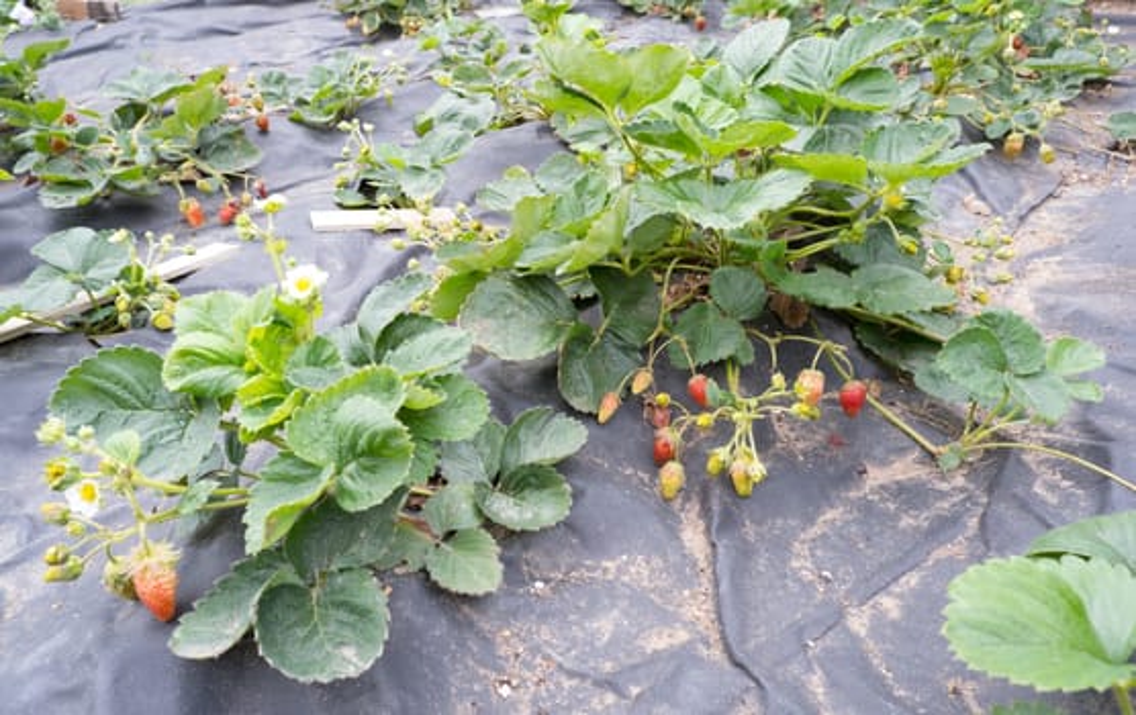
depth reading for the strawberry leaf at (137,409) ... 21.0 inches
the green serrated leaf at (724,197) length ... 3.9 inches
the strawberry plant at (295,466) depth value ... 19.1 inches
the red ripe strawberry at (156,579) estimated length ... 1.5 inches
